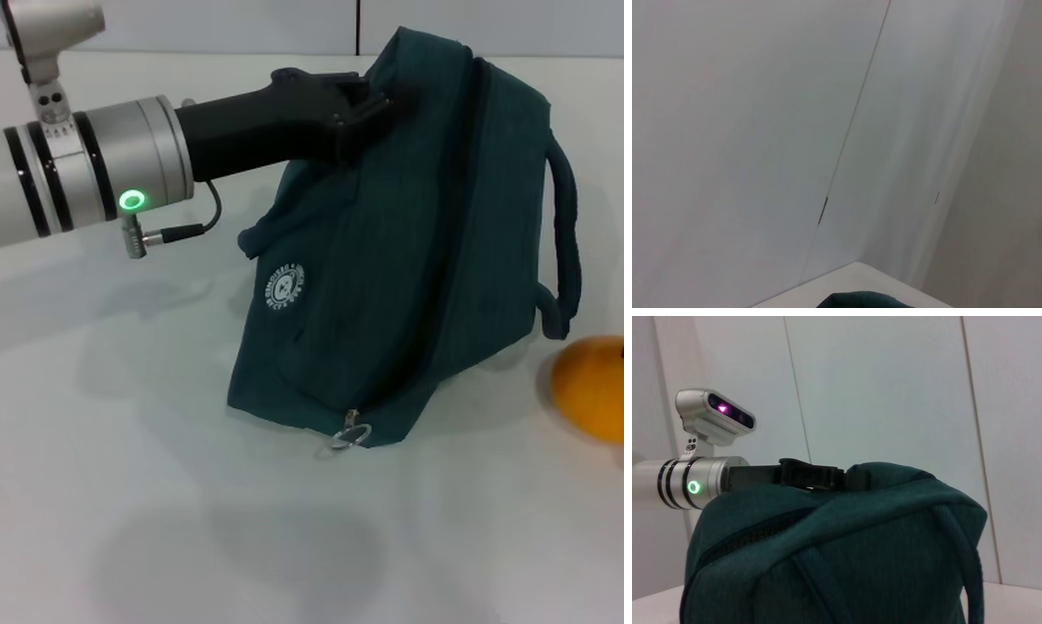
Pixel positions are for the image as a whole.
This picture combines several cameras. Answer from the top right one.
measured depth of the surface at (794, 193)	50 cm
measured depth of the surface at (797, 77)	42 cm
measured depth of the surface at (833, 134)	53 cm
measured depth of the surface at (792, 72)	41 cm
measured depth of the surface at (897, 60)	64 cm
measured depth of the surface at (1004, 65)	157 cm
